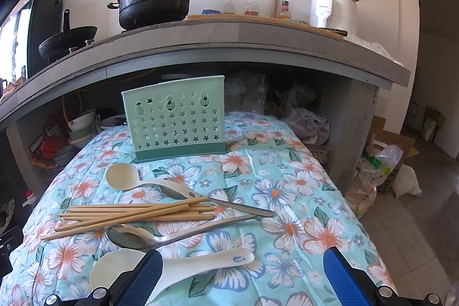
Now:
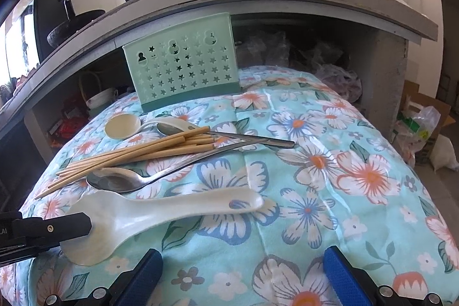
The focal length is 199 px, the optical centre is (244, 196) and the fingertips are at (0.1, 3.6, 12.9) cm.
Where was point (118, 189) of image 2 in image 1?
[136, 245]
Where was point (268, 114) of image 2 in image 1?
[251, 182]
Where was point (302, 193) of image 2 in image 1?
[279, 255]
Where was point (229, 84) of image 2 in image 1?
[217, 144]
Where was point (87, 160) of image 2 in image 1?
[92, 208]
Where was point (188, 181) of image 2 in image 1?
[201, 248]
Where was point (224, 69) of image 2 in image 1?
[214, 130]
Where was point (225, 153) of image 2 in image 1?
[224, 225]
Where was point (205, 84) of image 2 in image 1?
[196, 142]
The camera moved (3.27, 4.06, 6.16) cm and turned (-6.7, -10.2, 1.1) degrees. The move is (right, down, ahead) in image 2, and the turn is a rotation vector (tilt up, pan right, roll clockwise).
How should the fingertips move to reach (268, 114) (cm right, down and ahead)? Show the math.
In image 1: (251, 182)
Lens distortion: too large to triangulate
Depth by eye: about 22.2 cm
Right of the camera: about 2.8 cm
Down from the camera: about -9.8 cm
From the fingertips = (right, down, depth) - fingertips = (2.8, -9.8, 22.2) - (0.1, 3.6, 12.9) = (2.7, -13.4, 9.3) cm
If I closed now, would that point be between the fingertips? no
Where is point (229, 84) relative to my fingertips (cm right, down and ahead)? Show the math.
In image 1: (217, 144)
Lens distortion: too large to triangulate
Depth by eye: about 27.7 cm
Right of the camera: about -2.4 cm
Down from the camera: about -17.6 cm
From the fingertips = (right, down, depth) - fingertips = (-2.4, -17.6, 27.7) - (0.1, 3.6, 12.9) = (-2.5, -21.2, 14.8) cm
If I closed now, would that point be between the fingertips? no
